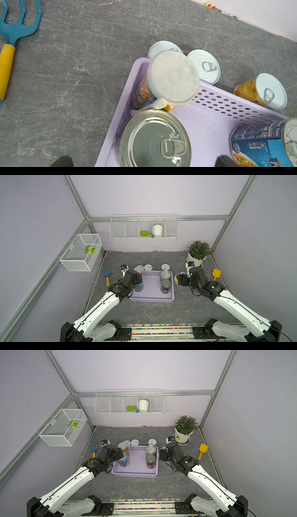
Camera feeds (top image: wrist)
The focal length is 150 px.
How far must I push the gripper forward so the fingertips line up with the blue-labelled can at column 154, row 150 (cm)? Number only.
5.0
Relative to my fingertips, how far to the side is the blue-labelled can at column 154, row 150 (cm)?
right by 1.4
